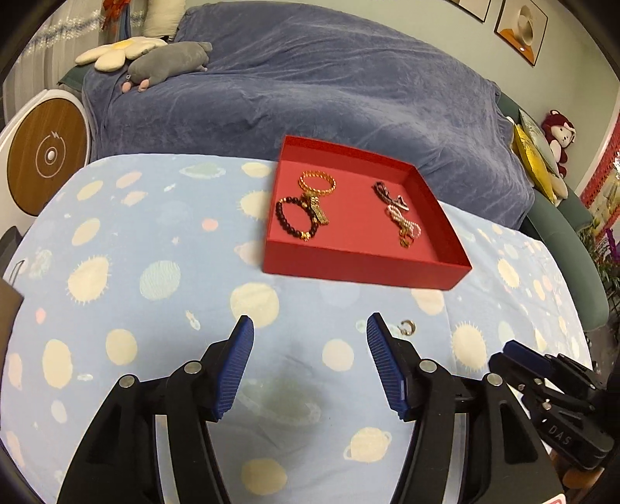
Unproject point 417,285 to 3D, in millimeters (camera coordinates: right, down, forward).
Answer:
(126, 29, 266)

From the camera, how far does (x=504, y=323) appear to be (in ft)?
0.879

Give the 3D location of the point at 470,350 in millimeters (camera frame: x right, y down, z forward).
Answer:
(193, 109, 231)

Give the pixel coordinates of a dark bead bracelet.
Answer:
(294, 218)

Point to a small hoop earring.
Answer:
(407, 328)

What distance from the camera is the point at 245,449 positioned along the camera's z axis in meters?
0.135

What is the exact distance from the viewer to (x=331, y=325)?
22.1 centimetres

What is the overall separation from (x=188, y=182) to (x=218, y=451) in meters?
0.332

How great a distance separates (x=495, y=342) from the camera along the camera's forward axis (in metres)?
0.243

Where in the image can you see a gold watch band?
(319, 211)

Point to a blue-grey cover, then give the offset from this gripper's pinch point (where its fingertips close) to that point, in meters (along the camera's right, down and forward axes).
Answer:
[310, 97], offset (-0.005, -0.620, 0.586)

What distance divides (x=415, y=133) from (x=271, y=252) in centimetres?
83.7

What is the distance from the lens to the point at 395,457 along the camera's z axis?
147mm

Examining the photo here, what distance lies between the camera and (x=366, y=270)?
240 mm

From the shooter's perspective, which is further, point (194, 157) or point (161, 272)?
point (194, 157)

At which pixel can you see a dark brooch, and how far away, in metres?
[381, 190], 0.385 metres

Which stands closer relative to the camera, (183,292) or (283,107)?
(183,292)

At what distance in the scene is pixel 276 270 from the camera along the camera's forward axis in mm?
237

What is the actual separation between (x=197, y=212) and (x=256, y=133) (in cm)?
59.5

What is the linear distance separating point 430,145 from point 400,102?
36.5 cm

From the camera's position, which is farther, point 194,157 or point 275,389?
point 194,157

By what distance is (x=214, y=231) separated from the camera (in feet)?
0.853

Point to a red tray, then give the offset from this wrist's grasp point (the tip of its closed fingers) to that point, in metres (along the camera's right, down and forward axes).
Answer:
(364,267), offset (0.053, -0.028, 0.105)
